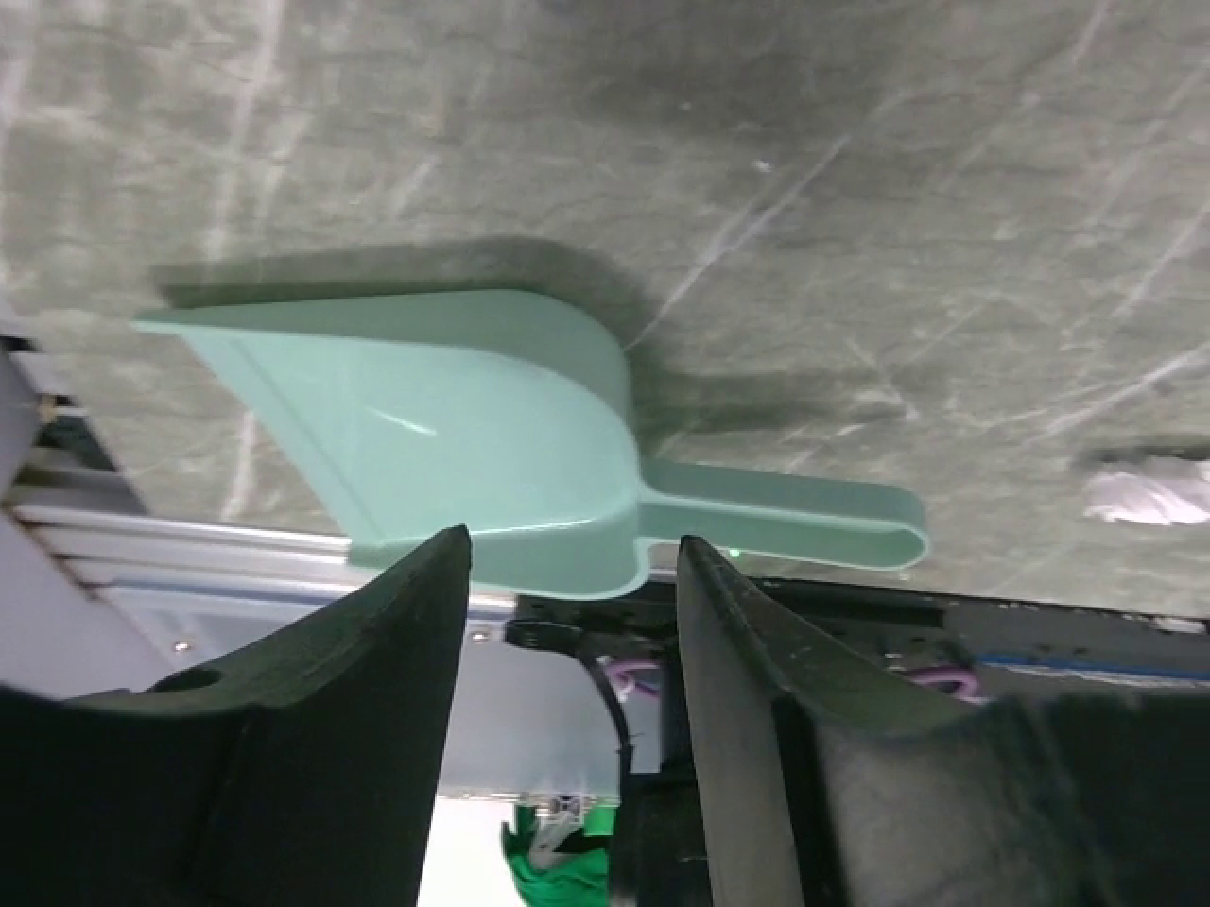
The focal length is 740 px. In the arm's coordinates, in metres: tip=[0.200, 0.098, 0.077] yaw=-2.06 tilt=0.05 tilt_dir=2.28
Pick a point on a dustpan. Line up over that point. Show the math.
Dustpan: pixel (430, 410)
Spot straight below the gripper: (584, 373)
Offset right in the image: about -0.050 m
Offset up in the image: about -0.046 m
Image right, in the arm's axes = (cos(yaw), sin(yaw)) = (cos(-2.06), sin(-2.06)) = (-0.470, -0.883)
Image up, in the arm's axes = (-sin(yaw), cos(yaw)) = (0.883, -0.470)
Move = offset right * image right + offset up * image up = -0.050 * (-0.470, -0.883) + (-0.046) * (0.883, -0.470) = (-0.017, 0.066) m
Target = tip + move = (0.200, 0.098) + (-0.017, 0.066) = (0.183, 0.164) m
Distance to move = sqrt((-0.017)^2 + 0.066^2) = 0.068 m
Already lined up (within 0.02 m)? 0.068 >= 0.02, so no
